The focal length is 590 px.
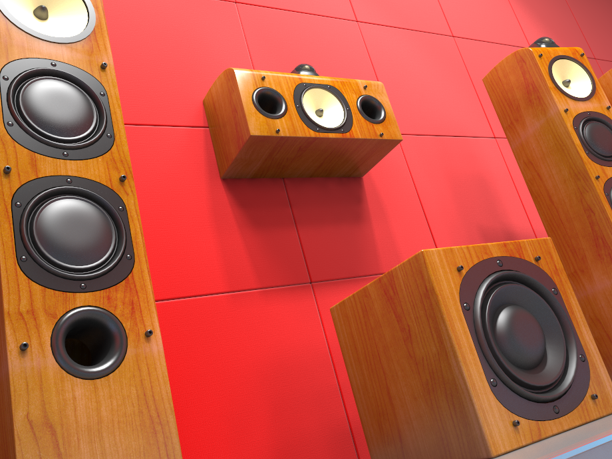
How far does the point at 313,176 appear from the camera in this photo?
180 cm

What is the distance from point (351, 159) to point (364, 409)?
0.79 meters

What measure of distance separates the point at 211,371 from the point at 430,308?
2.04 ft

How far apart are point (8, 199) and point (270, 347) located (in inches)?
33.3

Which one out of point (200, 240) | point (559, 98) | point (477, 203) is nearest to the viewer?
point (200, 240)

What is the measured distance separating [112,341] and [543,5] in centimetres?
291

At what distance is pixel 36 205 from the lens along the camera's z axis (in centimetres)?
83

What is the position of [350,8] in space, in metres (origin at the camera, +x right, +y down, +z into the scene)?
(0.17, -0.85, 2.24)

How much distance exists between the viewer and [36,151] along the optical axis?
34.0 inches

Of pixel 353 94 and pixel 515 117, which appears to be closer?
pixel 353 94

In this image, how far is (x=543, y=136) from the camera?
1721 millimetres

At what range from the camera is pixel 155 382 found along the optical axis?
826mm

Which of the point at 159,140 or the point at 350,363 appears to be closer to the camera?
the point at 350,363

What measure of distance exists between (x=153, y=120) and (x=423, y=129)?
990mm

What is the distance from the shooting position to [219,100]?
163 centimetres

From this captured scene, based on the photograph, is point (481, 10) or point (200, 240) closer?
point (200, 240)

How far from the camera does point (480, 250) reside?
112 centimetres

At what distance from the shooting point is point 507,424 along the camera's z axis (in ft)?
3.19

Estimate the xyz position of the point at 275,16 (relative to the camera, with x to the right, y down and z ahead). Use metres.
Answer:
(-0.10, -0.74, 2.04)

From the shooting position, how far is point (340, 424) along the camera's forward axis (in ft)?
4.97

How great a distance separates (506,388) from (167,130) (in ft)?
3.66

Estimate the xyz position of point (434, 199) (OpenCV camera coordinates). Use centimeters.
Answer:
(44, -10, 202)

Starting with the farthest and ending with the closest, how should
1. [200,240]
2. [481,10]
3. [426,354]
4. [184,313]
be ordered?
1. [481,10]
2. [200,240]
3. [184,313]
4. [426,354]
